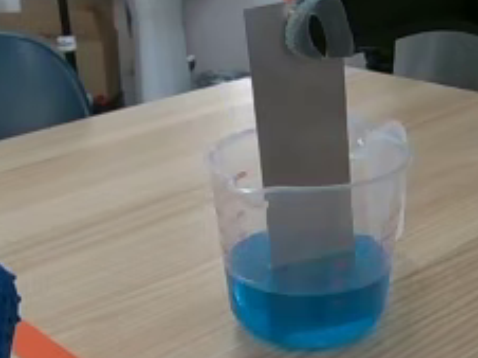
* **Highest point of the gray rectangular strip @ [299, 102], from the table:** 0.144 meters
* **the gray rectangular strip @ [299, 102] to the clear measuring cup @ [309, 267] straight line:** 0.070 meters
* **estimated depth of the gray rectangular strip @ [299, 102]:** 0.352 meters
